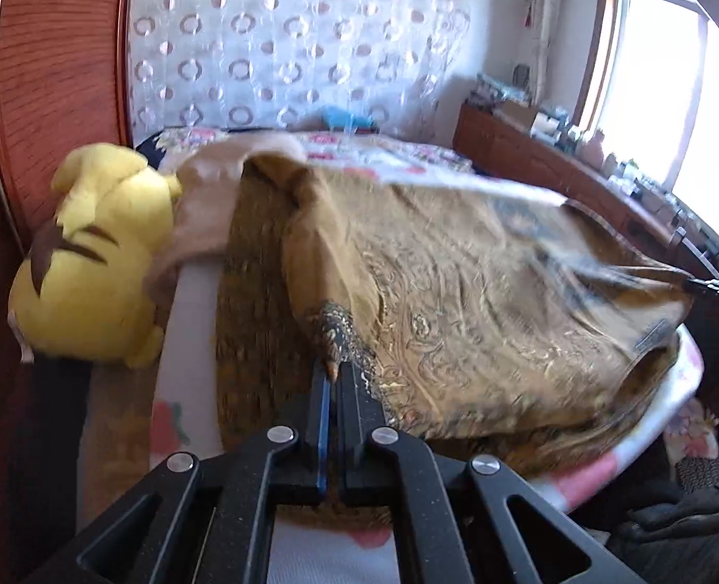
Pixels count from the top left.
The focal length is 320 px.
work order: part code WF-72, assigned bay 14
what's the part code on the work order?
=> WF-72
Does the camera see point [93, 409] from a shorter distance than point [379, 500]? True or false?
=> False.
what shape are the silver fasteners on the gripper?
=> round
The golden patterned garment located at [474, 308] and the yellow plush toy located at [91, 266]: which of them is farther from the lens?
=> yellow plush toy
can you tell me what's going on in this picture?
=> a black gripper is holding the edge of a golden-brown patterned cloth spread over a bed, with a plush toy beside it and a cluttered ledge by the window.
From where the camera stands, is point [322, 562] or point [440, 70] closer?
=> point [322, 562]
